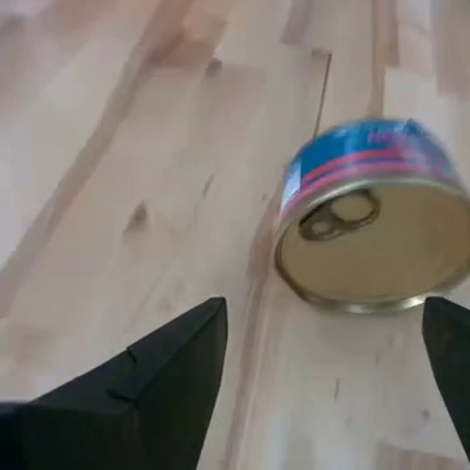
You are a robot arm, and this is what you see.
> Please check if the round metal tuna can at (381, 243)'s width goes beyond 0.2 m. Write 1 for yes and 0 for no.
0
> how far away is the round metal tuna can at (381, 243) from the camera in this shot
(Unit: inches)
Somewhere near 6.8 in.
